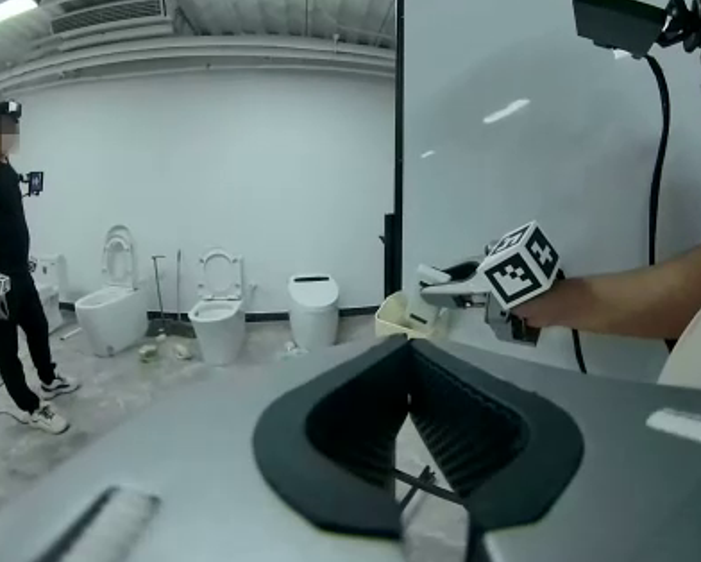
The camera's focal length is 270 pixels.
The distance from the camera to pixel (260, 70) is 7.2 ft.
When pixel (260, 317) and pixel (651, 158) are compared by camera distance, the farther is pixel (260, 317).
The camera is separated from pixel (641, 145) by 0.7 ft.
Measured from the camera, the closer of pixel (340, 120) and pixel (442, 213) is pixel (442, 213).
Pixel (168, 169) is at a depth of 7.7 ft.
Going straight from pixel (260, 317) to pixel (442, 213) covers 8.5 ft.
